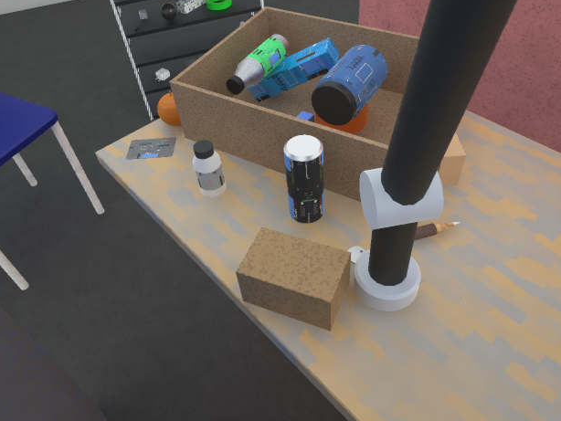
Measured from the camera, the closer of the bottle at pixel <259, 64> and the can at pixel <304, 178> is the can.
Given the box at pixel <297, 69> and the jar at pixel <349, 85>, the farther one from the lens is the box.
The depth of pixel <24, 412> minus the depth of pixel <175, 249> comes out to -107.0 cm.
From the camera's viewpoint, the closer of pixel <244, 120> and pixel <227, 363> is pixel <244, 120>.
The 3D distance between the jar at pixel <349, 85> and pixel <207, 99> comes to 22.8 cm.
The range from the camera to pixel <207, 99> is 76.5 cm.
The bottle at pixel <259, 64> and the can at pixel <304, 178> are 29.1 cm apart.
